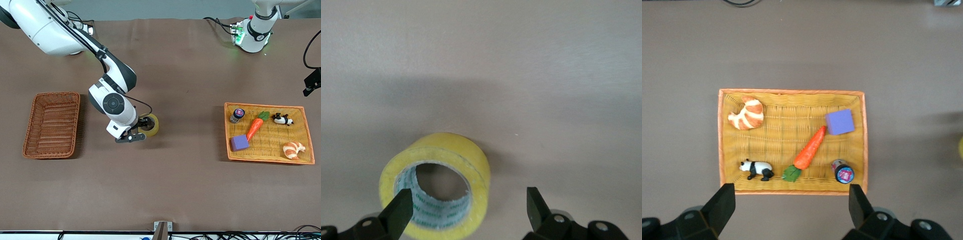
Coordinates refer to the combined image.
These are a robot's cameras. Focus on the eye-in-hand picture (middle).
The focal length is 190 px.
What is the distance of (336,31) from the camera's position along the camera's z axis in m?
0.208

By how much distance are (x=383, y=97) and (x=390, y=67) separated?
3.5 cm

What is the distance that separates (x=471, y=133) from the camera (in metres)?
0.218

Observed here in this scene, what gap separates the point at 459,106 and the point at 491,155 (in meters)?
0.066

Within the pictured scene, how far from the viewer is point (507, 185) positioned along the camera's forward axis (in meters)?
0.226

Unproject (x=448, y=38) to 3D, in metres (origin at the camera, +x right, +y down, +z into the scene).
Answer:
(-0.036, -0.084, 0.198)

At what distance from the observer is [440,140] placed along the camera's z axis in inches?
7.75

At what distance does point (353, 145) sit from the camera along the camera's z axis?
0.236 metres

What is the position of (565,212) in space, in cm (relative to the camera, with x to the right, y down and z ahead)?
(9.6, 10.7, 22.4)

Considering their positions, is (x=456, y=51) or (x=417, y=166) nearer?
(x=456, y=51)

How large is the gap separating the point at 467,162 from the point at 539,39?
138 mm

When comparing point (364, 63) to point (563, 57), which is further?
point (364, 63)

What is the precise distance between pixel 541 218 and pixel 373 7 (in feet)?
0.804

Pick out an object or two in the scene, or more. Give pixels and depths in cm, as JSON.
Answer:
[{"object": "tape", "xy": [439, 195], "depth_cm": 24.0}]

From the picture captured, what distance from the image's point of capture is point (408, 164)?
182mm

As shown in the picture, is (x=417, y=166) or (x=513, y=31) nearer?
(x=513, y=31)

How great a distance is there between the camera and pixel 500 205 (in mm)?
232

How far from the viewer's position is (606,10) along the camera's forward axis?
0.178m
